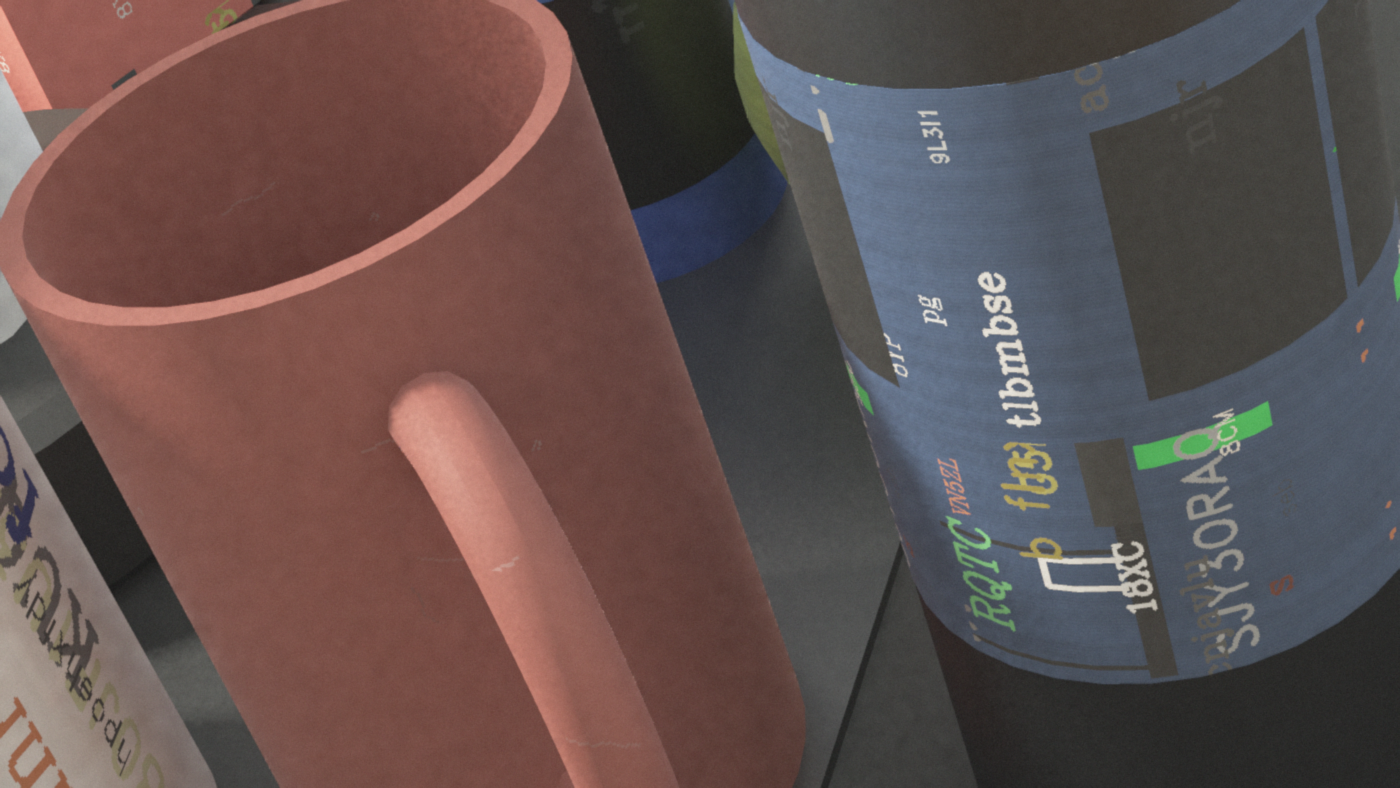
closer to viewer pixel (865, 417) vs pixel (780, 196) ... pixel (865, 417)
depth to pixel (849, 410) (inches) ... 15.1
pixel (785, 452) camera range (inches) ... 14.9
depth to pixel (512, 750) (inches) ... 11.5
pixel (849, 410) to pixel (780, 196) dist (inches) ... 2.5
camera range to pixel (1311, 505) (inches) ... 10.1
measured distance pixel (865, 417) to pixel (785, 452) (inches) ... 4.1
measured depth of pixel (1294, 640) (inches) ... 10.5
